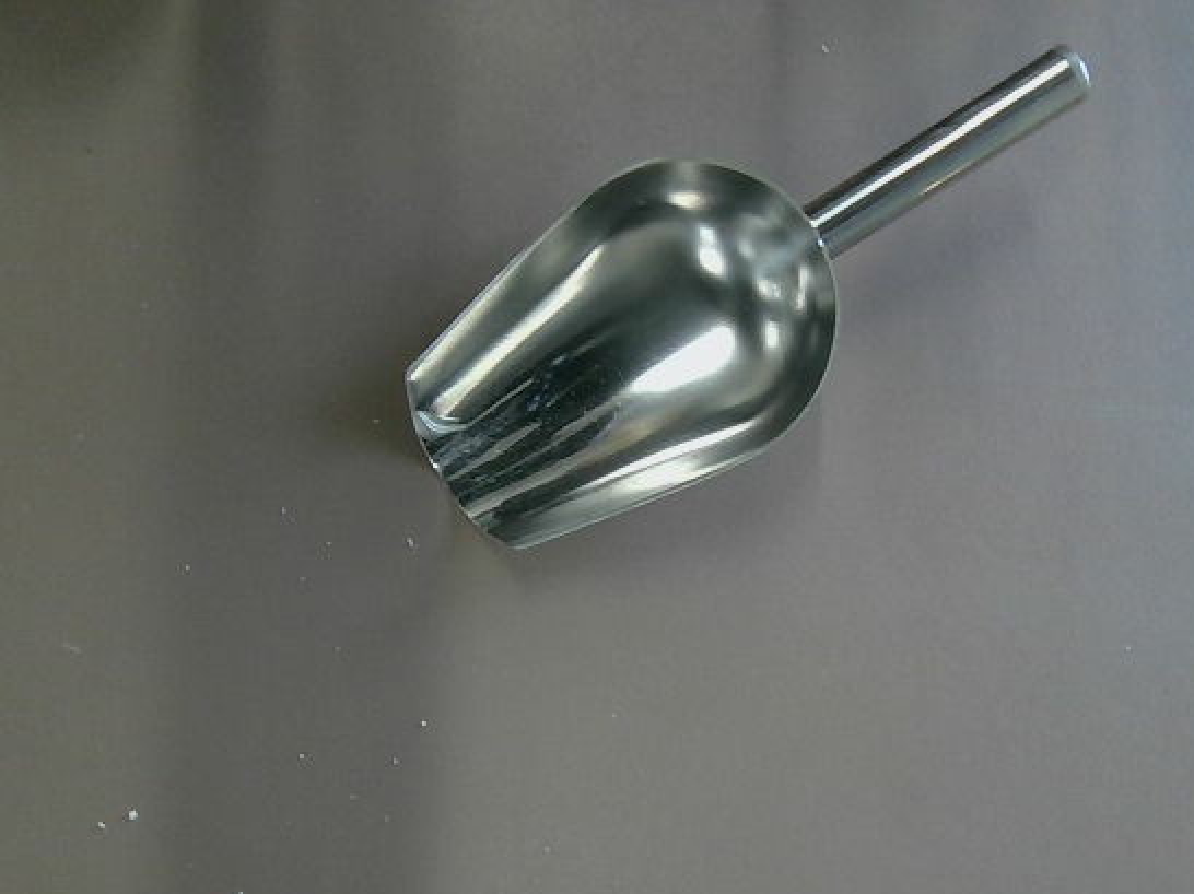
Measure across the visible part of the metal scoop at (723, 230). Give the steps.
Real size ~ 7.9 cm
Opposite edges: (663, 162), (830, 352)
Size in pixels = sqrt((830 - 663)**2 + (352 - 162)**2) = 253 px
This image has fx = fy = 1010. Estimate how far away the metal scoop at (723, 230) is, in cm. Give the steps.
Depth = focal length * real size / size in pixels = 1010 * 7.9 / 253 = 31.5 cm
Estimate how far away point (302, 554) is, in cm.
34.7
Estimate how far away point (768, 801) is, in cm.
35.9
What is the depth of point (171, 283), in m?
0.343
